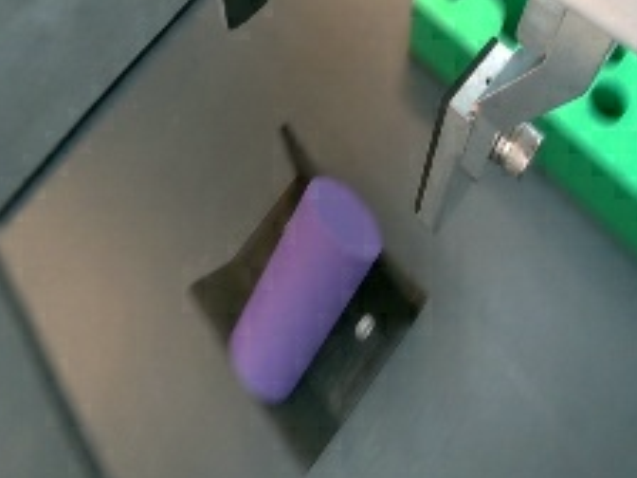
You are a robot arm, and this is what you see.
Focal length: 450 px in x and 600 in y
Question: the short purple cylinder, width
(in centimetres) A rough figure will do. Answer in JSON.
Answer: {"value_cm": 5}

